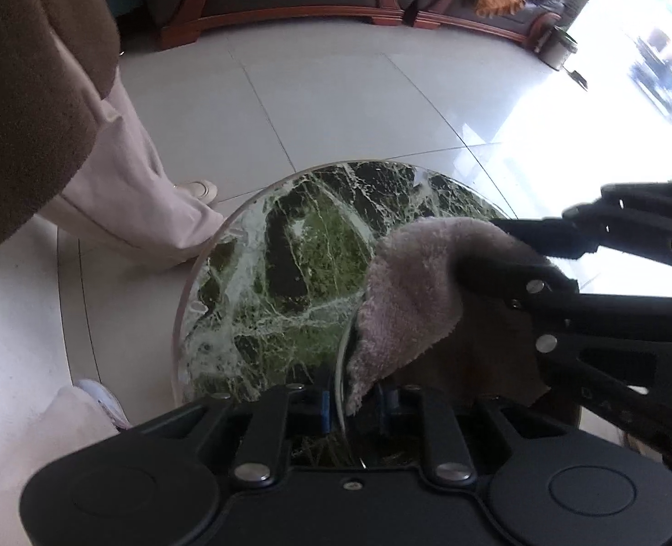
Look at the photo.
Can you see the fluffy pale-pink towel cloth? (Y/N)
Y

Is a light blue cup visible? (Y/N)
N

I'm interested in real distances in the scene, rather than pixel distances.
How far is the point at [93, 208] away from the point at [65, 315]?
The distance is about 40.0 cm.

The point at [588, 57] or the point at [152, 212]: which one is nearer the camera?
The closer one is the point at [152, 212].

